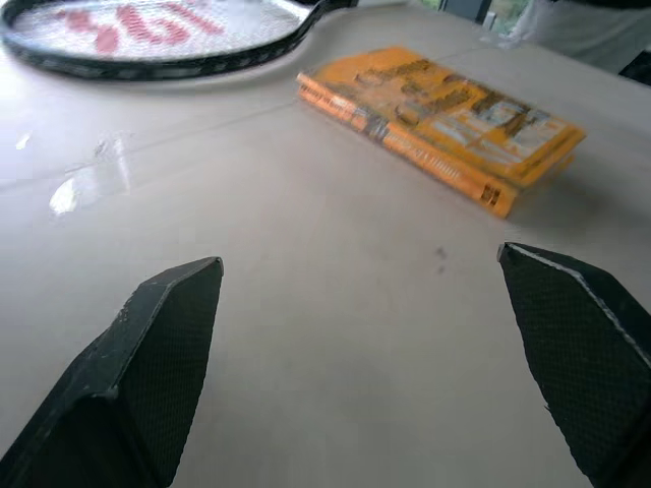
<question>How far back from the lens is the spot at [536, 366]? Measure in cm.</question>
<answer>9 cm.</answer>
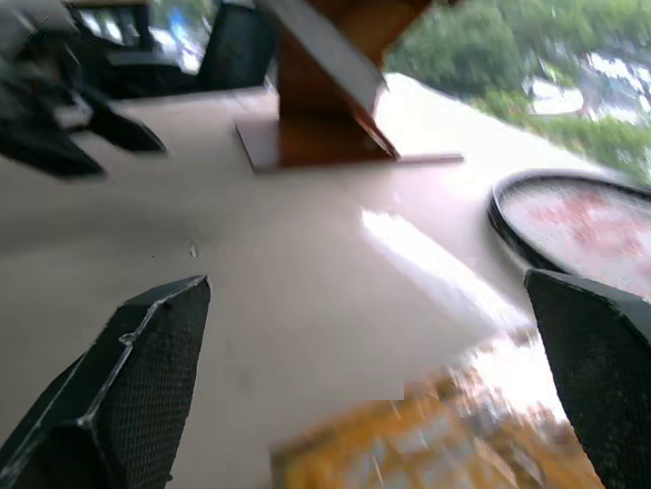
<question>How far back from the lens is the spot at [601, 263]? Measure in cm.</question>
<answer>40 cm.</answer>
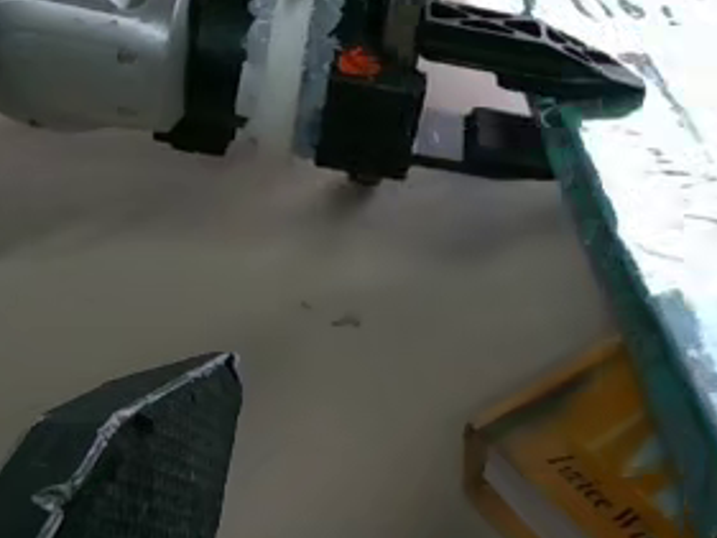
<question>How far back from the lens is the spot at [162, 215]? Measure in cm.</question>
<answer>35 cm.</answer>
